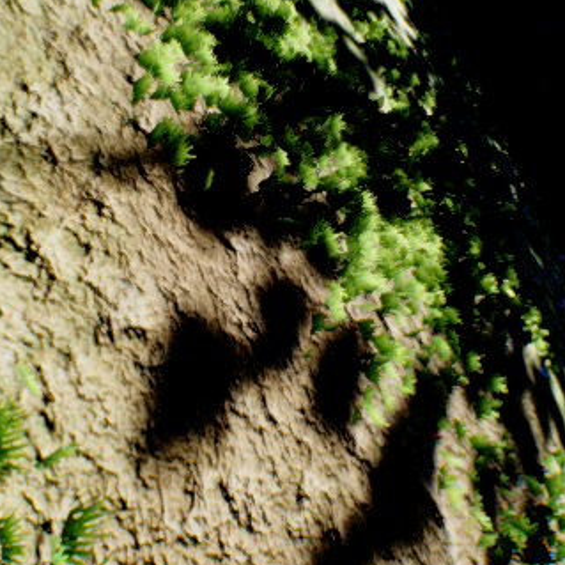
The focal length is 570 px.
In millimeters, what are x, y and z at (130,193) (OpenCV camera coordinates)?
(-441, -262, 1592)

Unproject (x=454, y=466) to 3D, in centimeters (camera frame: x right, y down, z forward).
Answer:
(70, 72, 252)

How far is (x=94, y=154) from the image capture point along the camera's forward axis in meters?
1.53

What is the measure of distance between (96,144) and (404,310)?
5.47 feet

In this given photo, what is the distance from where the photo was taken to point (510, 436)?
313 cm

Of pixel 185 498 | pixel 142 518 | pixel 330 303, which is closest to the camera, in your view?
pixel 142 518

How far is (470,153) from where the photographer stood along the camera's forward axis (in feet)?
17.5

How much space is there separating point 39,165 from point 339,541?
1.33 m

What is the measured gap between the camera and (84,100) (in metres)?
1.58

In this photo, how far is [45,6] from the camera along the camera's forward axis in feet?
5.22

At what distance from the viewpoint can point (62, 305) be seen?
128cm

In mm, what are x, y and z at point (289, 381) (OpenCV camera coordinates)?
(18, 296, 1875)

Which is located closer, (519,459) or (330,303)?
(330,303)

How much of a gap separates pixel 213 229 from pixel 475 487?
1616 mm

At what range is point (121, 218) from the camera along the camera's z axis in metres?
1.53

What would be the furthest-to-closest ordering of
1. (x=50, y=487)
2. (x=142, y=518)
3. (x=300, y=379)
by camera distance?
(x=300, y=379) → (x=142, y=518) → (x=50, y=487)

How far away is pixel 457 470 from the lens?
2529mm

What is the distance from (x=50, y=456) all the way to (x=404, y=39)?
5.55m

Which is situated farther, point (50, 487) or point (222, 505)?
point (222, 505)

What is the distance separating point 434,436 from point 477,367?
87 cm

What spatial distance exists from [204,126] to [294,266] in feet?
2.05

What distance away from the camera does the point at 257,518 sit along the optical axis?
1.54 metres

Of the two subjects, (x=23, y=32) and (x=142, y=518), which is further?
(x=23, y=32)
